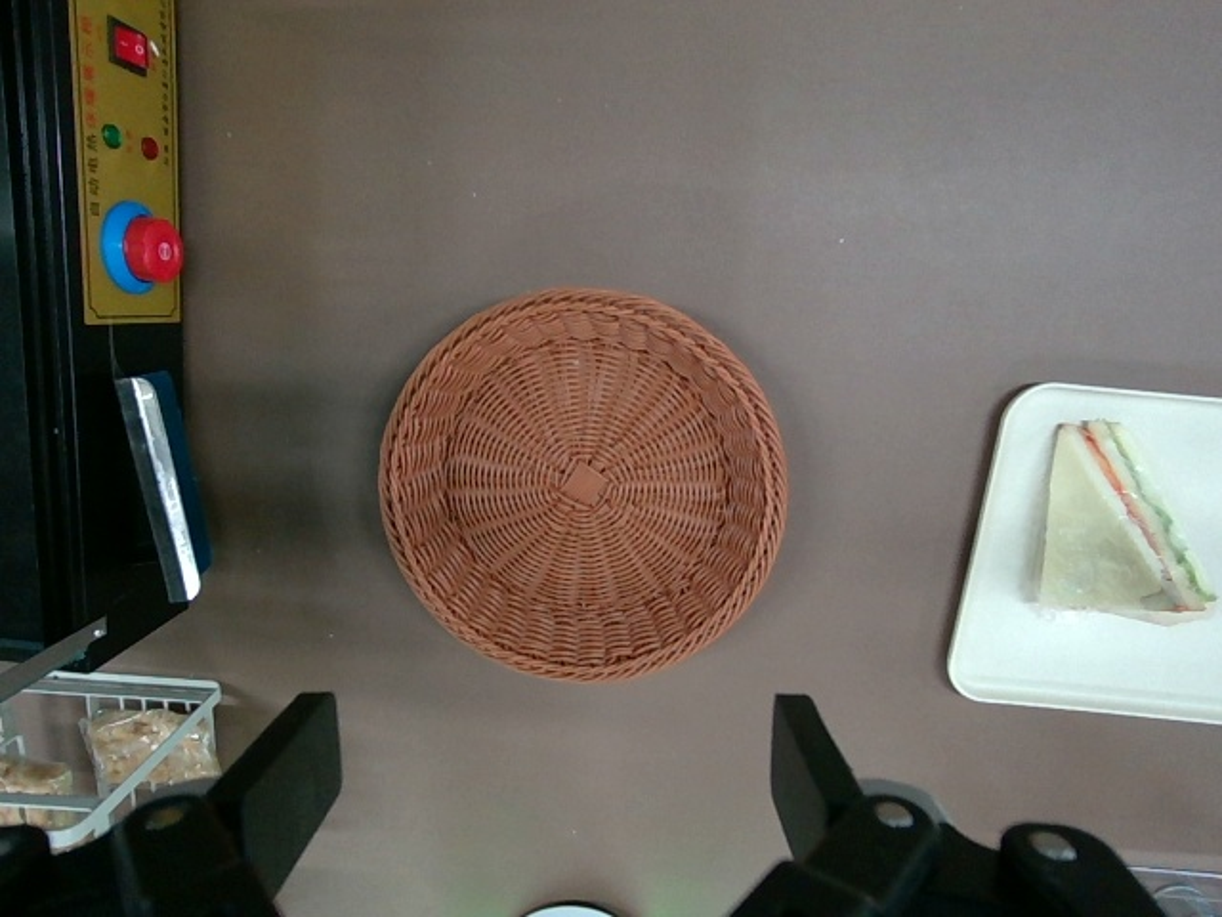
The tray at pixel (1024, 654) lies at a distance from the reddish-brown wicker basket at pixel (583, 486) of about 38.7 centimetres.
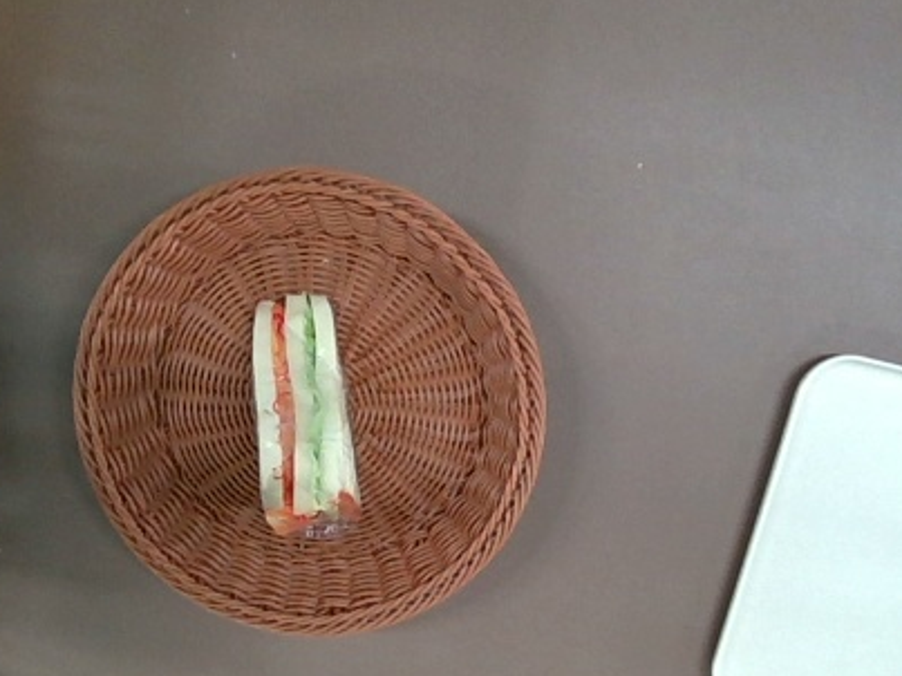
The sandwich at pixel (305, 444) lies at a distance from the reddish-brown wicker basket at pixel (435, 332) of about 12.4 centimetres.
